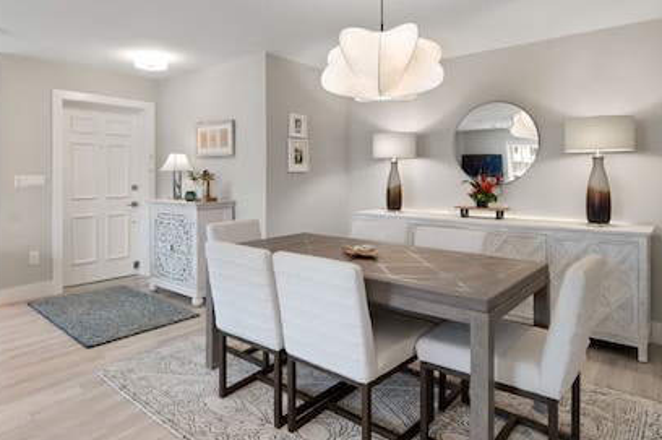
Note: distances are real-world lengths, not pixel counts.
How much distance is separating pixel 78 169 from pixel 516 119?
443 cm

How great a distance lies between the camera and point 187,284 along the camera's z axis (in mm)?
4149

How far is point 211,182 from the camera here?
447 cm

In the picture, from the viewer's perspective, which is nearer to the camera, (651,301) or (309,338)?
(309,338)

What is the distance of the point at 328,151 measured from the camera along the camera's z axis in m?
4.57

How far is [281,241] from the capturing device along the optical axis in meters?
2.89

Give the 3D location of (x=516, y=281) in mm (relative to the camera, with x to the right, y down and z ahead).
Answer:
(797, 254, 1909)

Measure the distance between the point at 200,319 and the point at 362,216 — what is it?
169cm

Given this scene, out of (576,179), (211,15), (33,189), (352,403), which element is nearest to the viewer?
(352,403)

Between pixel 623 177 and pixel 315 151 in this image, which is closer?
pixel 623 177

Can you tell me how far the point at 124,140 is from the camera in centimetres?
493

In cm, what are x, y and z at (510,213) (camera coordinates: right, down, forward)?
(156, -8, 382)

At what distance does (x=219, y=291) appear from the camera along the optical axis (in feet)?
7.76

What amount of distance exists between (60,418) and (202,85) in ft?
10.8

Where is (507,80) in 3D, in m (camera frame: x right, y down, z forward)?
(1.54, -1.24, 3.71)

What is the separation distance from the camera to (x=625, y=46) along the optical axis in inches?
124

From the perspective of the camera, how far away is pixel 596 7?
2.79 meters

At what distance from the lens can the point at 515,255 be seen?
10.9ft

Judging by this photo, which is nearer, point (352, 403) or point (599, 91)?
point (352, 403)

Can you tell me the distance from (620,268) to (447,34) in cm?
211

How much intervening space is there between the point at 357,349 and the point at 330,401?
26.9 inches

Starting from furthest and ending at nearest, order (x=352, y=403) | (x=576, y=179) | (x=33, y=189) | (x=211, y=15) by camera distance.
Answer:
1. (x=33, y=189)
2. (x=576, y=179)
3. (x=211, y=15)
4. (x=352, y=403)

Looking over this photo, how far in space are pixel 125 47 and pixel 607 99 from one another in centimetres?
402
